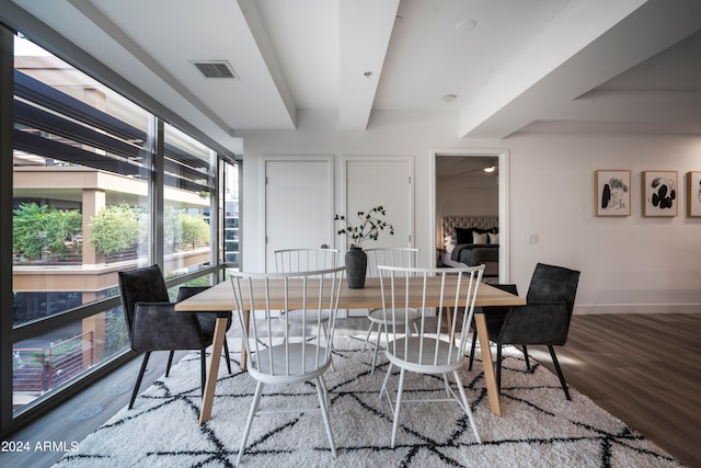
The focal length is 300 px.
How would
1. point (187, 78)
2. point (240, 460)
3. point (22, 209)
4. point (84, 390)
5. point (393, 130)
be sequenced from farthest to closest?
point (393, 130), point (187, 78), point (84, 390), point (22, 209), point (240, 460)

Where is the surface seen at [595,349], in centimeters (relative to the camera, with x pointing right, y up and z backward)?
(229, -107, -280)

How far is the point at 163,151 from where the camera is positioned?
10.3 feet

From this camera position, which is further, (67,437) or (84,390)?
(84,390)

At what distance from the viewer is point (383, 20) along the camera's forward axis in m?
1.83

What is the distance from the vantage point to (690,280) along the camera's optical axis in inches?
157

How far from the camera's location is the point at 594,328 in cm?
338

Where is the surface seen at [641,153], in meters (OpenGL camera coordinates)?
(3.87, 1.07, -4.00)

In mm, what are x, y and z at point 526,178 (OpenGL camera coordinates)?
(2282, 725, -3898)

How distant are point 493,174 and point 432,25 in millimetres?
5999

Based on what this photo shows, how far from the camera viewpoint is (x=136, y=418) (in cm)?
175

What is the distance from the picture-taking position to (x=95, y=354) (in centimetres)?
235

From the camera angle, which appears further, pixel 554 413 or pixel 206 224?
pixel 206 224

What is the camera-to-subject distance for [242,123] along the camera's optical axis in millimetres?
3633

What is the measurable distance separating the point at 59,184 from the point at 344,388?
2.34 metres

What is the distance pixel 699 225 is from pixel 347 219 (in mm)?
4750

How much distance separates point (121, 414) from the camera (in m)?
1.79

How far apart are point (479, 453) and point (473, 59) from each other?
289cm

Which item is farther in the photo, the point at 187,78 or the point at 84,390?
the point at 187,78

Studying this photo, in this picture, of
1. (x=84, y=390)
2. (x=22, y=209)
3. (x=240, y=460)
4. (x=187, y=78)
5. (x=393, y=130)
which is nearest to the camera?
(x=240, y=460)

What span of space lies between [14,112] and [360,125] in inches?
114

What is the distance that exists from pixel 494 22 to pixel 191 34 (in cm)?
208

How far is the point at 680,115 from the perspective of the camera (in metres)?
3.30
